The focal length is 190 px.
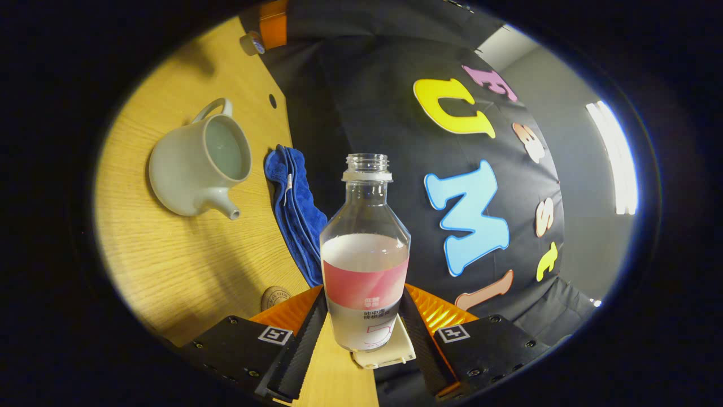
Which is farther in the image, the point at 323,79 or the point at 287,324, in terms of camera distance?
the point at 323,79

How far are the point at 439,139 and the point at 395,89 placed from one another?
0.237 meters

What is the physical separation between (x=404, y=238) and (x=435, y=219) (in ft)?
1.387

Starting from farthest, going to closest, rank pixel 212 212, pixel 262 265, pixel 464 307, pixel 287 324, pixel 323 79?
pixel 464 307 → pixel 323 79 → pixel 262 265 → pixel 212 212 → pixel 287 324

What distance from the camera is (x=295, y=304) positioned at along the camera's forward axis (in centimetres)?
10.1

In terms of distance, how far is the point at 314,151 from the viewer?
1.582 feet

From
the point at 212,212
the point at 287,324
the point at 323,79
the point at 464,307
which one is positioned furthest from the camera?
the point at 464,307

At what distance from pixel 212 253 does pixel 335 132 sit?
1.506 feet

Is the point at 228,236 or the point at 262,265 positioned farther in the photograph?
the point at 262,265

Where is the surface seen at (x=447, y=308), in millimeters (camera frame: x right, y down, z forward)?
(53, 72, 90)

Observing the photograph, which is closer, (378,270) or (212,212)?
(378,270)

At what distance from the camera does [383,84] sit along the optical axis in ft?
1.476

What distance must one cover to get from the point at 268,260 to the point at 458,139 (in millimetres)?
628

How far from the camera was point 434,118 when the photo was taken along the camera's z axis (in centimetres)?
47.8

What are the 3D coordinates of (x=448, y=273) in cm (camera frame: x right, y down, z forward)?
(27.0, 23.5, 49.8)

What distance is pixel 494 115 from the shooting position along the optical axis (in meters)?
0.521

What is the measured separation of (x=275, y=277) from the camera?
0.265m

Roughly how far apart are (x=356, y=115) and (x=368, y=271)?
20.72 inches

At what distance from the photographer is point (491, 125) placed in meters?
0.516

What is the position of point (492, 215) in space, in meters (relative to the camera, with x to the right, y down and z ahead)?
(0.436, 0.025, 0.502)

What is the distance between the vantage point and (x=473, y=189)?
0.492m

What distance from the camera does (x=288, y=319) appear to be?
0.270 ft
